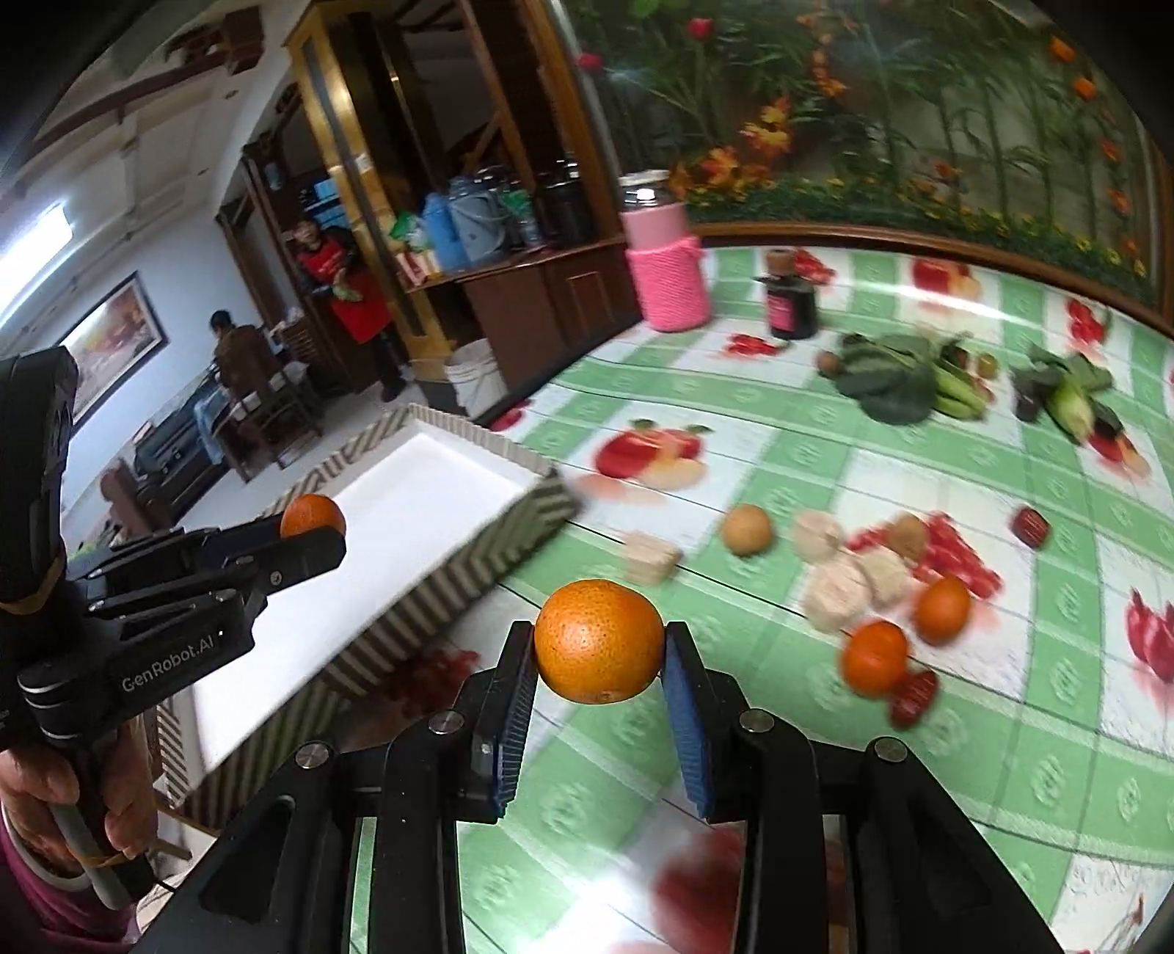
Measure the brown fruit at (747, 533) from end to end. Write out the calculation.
Physical size ≈ 2.6 cm
Opposite edges: (747, 505), (747, 555)
Apparent size = 555 − 505 = 50 px
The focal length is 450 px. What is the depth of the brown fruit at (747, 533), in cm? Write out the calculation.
Distance = focal length × physical size ÷ apparent size = 450 × 2.6 ÷ 50 = 23.4 cm
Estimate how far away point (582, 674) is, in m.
0.104
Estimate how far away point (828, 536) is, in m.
0.205
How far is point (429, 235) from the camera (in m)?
1.477
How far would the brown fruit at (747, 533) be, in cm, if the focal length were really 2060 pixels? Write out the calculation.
Distance = focal length × physical size ÷ apparent size = 2060 × 2.6 ÷ 50 = 107.1 cm
